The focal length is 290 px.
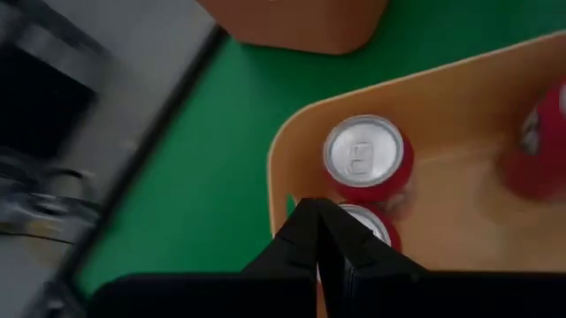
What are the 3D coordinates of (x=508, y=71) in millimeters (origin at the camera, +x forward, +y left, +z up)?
(207, -163, 66)

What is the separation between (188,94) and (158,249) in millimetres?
256

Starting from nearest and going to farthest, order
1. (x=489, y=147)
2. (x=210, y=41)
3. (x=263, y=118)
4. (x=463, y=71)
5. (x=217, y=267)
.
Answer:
(x=463, y=71), (x=489, y=147), (x=217, y=267), (x=263, y=118), (x=210, y=41)

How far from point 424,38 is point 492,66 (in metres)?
0.169

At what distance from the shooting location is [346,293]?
0.066 metres

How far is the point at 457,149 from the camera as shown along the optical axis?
0.288 m

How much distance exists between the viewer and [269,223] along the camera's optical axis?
1.124 feet

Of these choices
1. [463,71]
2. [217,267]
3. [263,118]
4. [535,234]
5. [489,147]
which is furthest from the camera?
[263,118]

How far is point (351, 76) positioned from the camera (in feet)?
1.221

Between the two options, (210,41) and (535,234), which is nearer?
(535,234)

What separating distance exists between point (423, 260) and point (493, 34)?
262 mm

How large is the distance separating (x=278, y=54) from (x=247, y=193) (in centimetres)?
22.1

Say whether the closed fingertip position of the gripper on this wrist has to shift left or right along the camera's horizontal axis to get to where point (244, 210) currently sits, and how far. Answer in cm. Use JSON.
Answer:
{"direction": "left", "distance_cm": 6.1}

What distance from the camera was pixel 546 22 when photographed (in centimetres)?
29.9

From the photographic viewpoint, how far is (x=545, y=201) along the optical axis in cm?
24.6

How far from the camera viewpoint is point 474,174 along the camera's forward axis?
0.275 m

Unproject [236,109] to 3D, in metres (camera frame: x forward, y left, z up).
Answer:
(0.433, 0.073, 0.079)

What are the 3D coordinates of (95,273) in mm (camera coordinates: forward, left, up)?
(425, 285, -168)

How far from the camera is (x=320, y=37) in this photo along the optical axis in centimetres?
36.0

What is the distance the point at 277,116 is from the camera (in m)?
0.397

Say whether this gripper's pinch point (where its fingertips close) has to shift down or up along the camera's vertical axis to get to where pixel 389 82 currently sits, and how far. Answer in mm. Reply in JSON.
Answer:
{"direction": "up", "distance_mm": 79}

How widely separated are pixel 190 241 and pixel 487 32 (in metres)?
0.439

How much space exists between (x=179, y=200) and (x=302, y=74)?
0.824 feet

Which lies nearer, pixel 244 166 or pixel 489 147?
pixel 489 147

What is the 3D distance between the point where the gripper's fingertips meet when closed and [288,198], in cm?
14.6

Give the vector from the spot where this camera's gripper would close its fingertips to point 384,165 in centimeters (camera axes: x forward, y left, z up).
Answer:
(8.2, -5.6, 1.6)

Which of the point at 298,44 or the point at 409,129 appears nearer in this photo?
the point at 409,129
